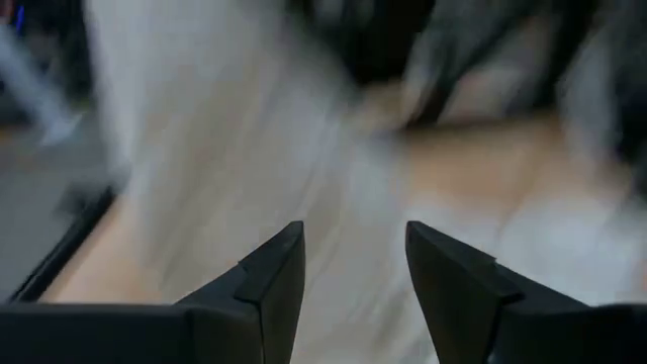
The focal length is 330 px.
Out of point <455, 340> and point <420, 229>, closest to the camera is point <455, 340>.
The distance between the lens and point <545, 69> is 19 inches.
The z-distance from the camera to point <413, 165> is 20 inches.
The vector from point <413, 165> to point <416, 275> has a length of 17 inches.
